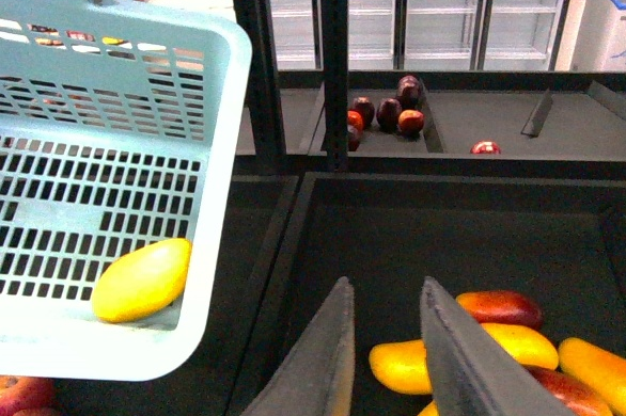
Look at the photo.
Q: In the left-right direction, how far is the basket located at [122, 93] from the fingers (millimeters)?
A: Left 234 mm.
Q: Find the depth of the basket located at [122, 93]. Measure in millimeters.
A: Around 431 mm.
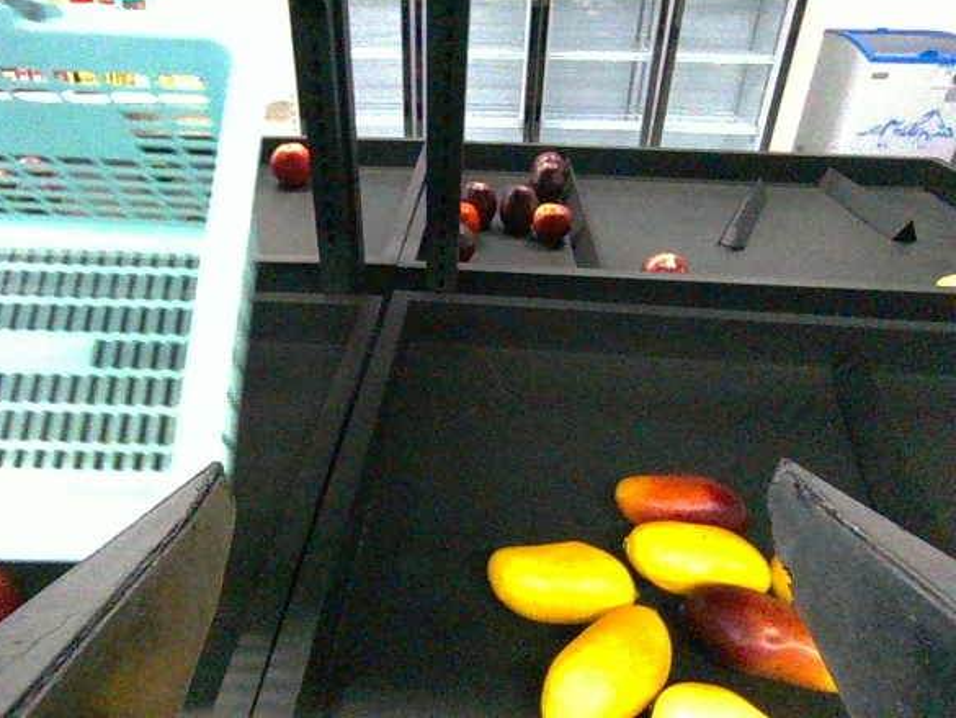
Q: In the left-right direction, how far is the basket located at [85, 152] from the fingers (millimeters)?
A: Left 247 mm.
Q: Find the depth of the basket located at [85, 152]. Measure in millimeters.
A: Around 442 mm.
